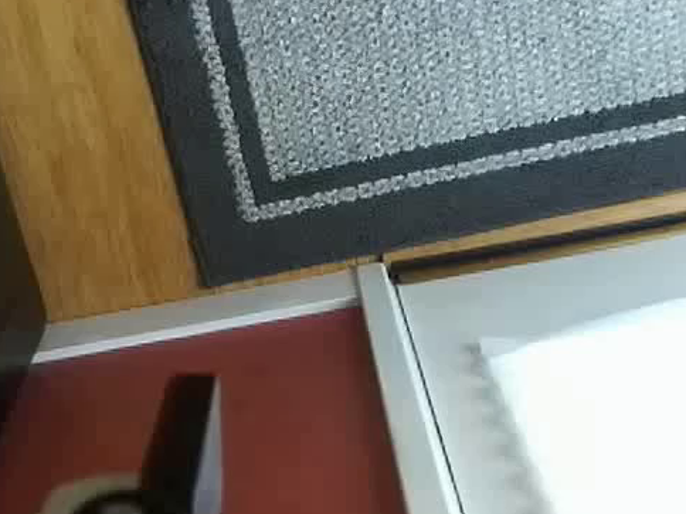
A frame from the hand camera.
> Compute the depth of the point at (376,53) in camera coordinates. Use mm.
Estimated at 1347 mm.
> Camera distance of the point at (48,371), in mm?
It's about 1329 mm away.
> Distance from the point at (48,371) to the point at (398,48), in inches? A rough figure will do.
Estimated: 24 in.
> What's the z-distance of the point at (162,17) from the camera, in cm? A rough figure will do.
Roughly 131 cm from the viewpoint.
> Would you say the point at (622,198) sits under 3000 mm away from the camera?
Yes.
